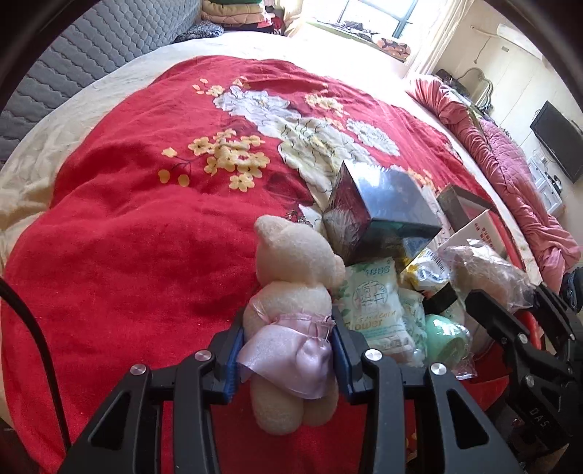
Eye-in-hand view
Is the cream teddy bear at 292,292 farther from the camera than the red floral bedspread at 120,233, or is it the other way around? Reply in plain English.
It would be the red floral bedspread.
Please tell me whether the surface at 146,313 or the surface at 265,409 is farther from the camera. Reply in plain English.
Probably the surface at 146,313.
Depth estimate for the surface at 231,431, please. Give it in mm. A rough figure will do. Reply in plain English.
102 millimetres or so.
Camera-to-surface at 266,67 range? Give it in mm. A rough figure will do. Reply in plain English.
Depth: 376 millimetres.
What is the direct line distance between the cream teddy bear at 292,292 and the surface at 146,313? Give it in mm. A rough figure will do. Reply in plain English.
About 99 millimetres.
